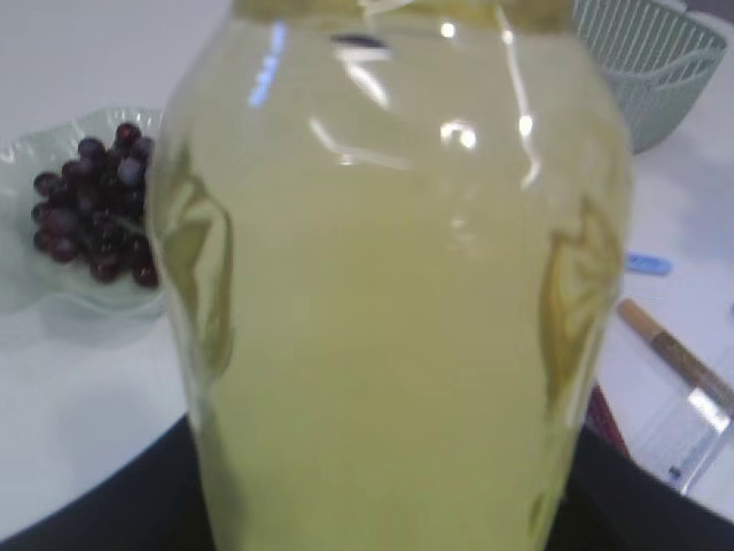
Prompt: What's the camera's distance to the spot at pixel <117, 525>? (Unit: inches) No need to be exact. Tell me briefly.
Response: Measured from the camera, the spot at pixel <117, 525> is 3 in away.

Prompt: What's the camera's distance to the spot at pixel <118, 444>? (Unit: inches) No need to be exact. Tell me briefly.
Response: Measured from the camera, the spot at pixel <118, 444> is 12 in away.

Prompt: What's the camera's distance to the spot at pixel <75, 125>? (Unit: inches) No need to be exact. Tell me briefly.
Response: Measured from the camera, the spot at pixel <75, 125> is 18 in away.

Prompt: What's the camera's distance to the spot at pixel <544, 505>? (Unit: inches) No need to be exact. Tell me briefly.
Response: Measured from the camera, the spot at pixel <544, 505> is 3 in away.

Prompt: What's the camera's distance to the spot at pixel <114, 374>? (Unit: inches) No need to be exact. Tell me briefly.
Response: Measured from the camera, the spot at pixel <114, 374> is 14 in away.

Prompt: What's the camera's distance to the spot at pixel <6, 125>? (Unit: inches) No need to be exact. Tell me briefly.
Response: Measured from the camera, the spot at pixel <6, 125> is 21 in away.

